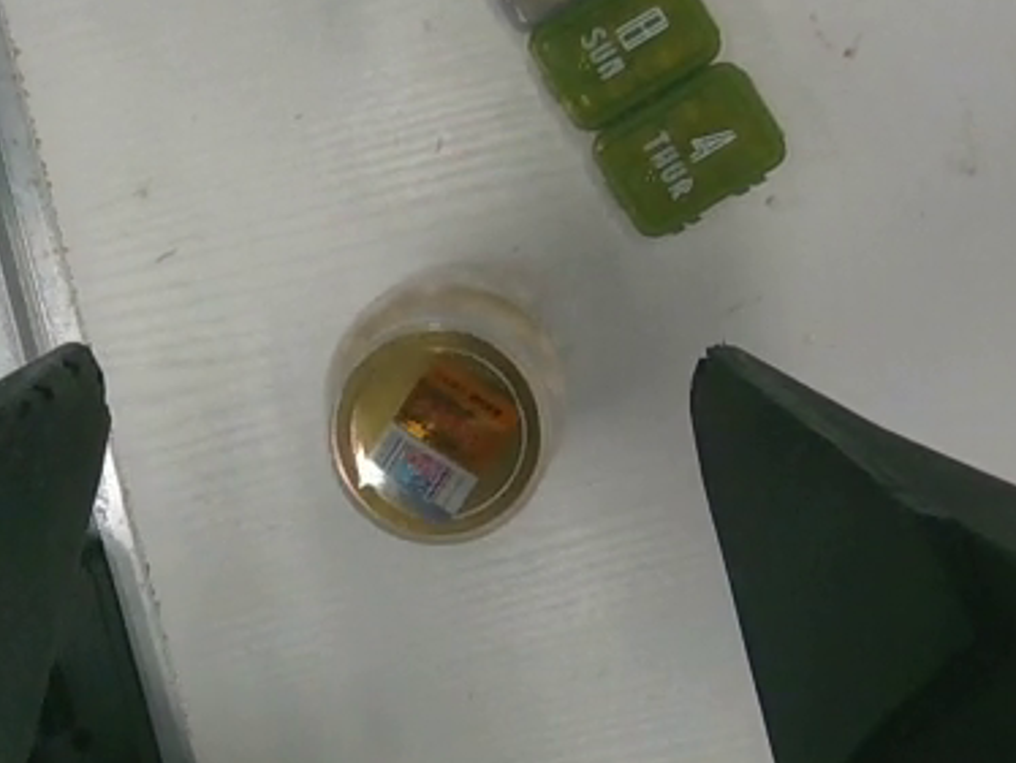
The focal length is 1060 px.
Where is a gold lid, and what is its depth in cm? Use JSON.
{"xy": [436, 438], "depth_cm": 18.2}
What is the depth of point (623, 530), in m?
0.27
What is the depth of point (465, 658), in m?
0.28
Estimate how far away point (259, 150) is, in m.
0.28
